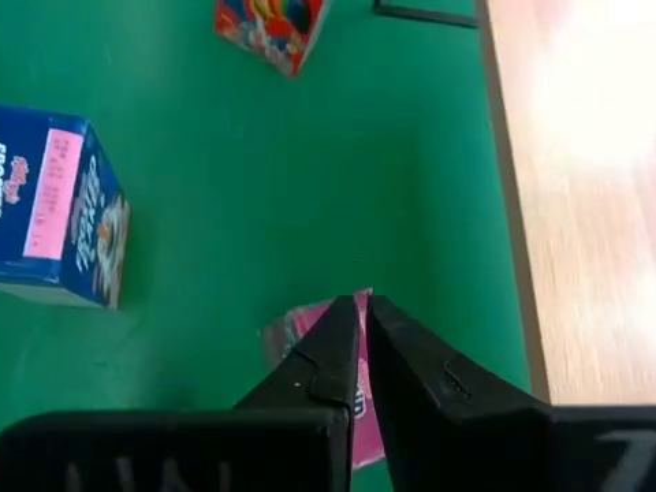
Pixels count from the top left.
Compare the depth of the spot at (x=120, y=286) and the spot at (x=588, y=254); which is closer to the camera?
Options: the spot at (x=120, y=286) | the spot at (x=588, y=254)
-> the spot at (x=588, y=254)
Estimate the camera's range to the spot at (x=522, y=84).
Options: 15.2 cm | 22.4 cm
-> 22.4 cm
Can you tell if the spot at (x=480, y=283) is more than 83 cm away from the camera?
Options: Yes | No
-> No
Of the spot at (x=442, y=350) and the spot at (x=335, y=174), which is a longer way from the camera?
Options: the spot at (x=442, y=350) | the spot at (x=335, y=174)
-> the spot at (x=335, y=174)
What distance separates the spot at (x=607, y=55) from the camera?
Options: 56.8 cm | 24.5 cm | 37.3 cm
-> 24.5 cm
